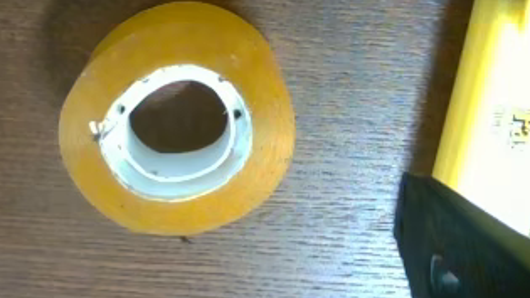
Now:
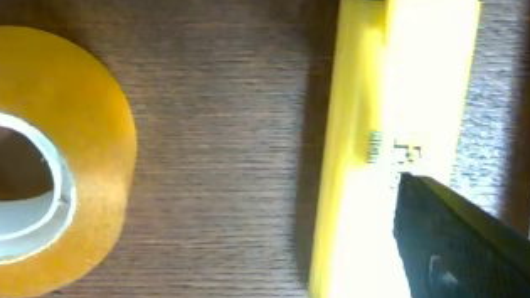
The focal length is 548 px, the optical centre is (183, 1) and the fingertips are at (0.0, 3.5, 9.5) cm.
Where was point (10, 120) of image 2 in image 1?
[207, 75]
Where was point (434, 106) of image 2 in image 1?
out of view
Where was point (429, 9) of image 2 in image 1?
out of view
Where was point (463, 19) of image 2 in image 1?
out of view
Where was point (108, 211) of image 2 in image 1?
[276, 159]
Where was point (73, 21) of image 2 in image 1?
[247, 0]
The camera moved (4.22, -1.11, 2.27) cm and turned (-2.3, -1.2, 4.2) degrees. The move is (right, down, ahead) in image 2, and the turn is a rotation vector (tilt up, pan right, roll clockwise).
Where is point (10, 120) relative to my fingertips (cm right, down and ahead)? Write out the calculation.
In image 1: (207, 75)
Lens distortion: small
Corrected for the turn = (207, 75) rotated by (2.3, 1.2, -4.2) degrees = (223, 50)
Parallax in x = 223 - 10 = 213 px
Pixels from centre = 223 - 183 = 40 px
Depth = (focal length · move right - pixels from centre · move ahead) / parallax = (548 · 4.22 - 40 · 2.27) / 213 = (2312.56 - 90.8) / 213 = 2221.76 / 213 = 10.4 cm
Right of the camera = (x - centre x) · depth / focal length = (10 - 183) · 10.4 / 548 = -3.3 cm
Down from the camera = (y - centre y) · depth / focal length = (120 - 1) · 10.4 / 548 = 2.3 cm
Offset = (right, down, depth) - fingertips = (-3.3, 2.3, 10.4) - (0.0, 3.5, 9.5) = (-3.3, -1.2, 0.9) cm
Is that point where the fingertips would close? maybe
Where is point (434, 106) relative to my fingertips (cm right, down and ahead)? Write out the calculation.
In image 1: out of view, so can't triangulate
Depth by eye ≈ 10.3 cm
Right of the camera = (x - centre x) · depth / focal length = (434 - 183) · 10.3 / 548 = 4.7 cm
Down from the camera = (y - centre y) · depth / focal length = (106 - 1) · 10.3 / 548 = 2.0 cm
Offset = (right, down, depth) - fingertips = (4.7, 2.0, 10.3) - (0.0, 3.5, 9.5) = (4.7, -1.5, 0.8) cm
Is that point where the fingertips would close? maybe
